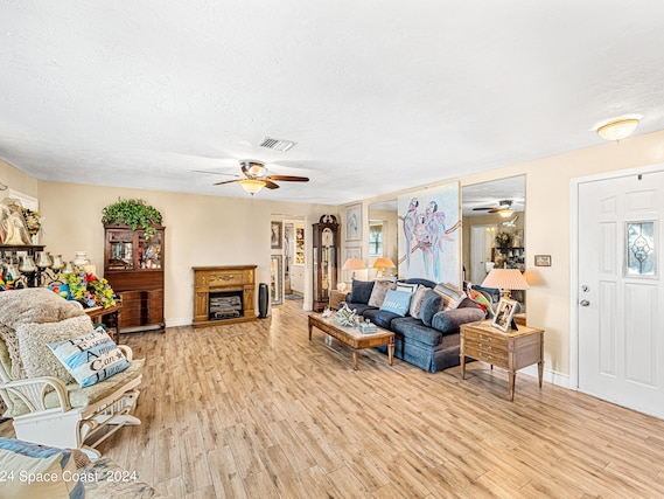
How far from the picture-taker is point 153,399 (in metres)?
3.14

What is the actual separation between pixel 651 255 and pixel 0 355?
5.23m

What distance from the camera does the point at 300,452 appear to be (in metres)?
2.30

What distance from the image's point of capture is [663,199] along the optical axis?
2662 mm

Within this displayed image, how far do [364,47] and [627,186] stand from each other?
291 centimetres

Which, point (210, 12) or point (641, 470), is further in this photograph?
point (641, 470)

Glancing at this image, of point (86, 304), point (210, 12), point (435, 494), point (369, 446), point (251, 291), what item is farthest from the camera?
point (251, 291)

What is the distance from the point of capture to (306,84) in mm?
2046

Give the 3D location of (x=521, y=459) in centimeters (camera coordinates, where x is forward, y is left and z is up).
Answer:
(215, -131, -145)

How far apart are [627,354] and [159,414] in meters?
4.29

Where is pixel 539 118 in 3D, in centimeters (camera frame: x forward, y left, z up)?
(249, -167, 105)

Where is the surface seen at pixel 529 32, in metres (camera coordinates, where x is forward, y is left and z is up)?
(1.50, -0.96, 1.05)

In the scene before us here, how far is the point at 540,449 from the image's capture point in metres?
2.26

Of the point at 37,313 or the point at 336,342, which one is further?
the point at 336,342

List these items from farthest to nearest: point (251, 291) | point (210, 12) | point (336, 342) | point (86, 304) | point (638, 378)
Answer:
point (251, 291), point (336, 342), point (86, 304), point (638, 378), point (210, 12)

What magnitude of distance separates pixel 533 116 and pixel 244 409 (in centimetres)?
348

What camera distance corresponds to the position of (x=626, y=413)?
2.76 m

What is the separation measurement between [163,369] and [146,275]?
88.9 inches

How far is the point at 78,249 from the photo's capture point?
533cm

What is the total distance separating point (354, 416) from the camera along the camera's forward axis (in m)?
2.77

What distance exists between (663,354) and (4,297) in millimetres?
5408

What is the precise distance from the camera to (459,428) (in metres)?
2.54
